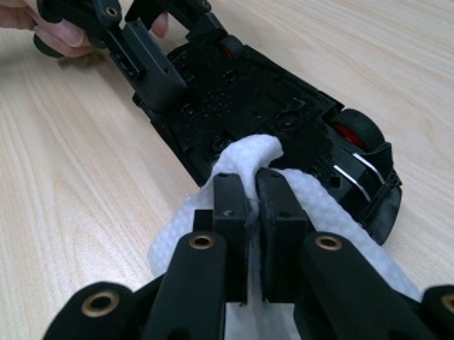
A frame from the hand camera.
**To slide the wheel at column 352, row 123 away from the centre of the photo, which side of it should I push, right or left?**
Left

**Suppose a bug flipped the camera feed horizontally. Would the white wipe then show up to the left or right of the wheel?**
Right

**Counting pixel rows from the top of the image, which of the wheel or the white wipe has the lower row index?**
The wheel

